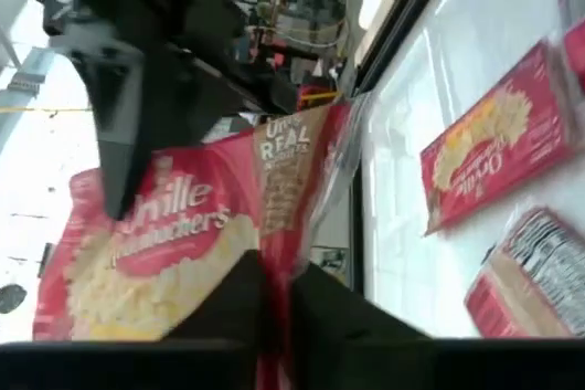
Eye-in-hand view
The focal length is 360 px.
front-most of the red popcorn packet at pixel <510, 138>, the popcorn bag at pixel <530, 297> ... The popcorn bag
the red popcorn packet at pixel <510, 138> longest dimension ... 15.2 centimeters
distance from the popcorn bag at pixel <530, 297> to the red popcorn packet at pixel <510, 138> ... 12.1 centimeters
